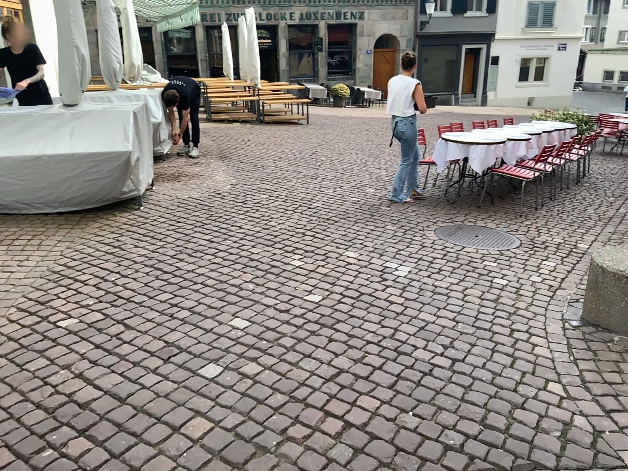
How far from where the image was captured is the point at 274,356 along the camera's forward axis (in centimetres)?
262

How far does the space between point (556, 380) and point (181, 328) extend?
1928 mm

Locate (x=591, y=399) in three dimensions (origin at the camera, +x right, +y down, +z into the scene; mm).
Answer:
(1284, 746, 2379)

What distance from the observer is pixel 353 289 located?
11.5ft

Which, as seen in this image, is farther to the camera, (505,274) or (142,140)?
(142,140)

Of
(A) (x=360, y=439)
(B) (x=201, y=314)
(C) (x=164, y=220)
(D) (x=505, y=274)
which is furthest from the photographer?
(C) (x=164, y=220)

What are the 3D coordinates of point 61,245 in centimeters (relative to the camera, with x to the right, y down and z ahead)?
(-194, 7, 410)

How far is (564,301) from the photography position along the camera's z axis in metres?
3.49

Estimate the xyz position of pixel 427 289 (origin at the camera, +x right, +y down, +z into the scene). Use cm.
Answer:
(81, 37, 359)

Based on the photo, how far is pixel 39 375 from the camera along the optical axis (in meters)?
2.38

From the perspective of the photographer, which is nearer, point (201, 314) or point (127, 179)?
point (201, 314)

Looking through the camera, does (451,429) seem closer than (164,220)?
Yes

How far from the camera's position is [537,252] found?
178 inches

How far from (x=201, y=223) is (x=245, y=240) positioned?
24.7 inches

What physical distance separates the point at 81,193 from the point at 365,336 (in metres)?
3.19

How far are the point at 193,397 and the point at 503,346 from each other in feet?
5.45

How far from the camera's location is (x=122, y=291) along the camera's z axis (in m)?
3.29

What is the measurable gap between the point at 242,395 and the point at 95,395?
63 centimetres

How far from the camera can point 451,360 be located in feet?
8.75

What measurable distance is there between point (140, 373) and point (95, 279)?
1262 millimetres

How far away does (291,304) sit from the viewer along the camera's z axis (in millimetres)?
3225

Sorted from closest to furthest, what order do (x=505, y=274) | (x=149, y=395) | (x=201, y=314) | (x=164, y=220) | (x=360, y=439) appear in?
(x=360, y=439) → (x=149, y=395) → (x=201, y=314) → (x=505, y=274) → (x=164, y=220)

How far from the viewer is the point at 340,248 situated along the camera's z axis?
4340mm
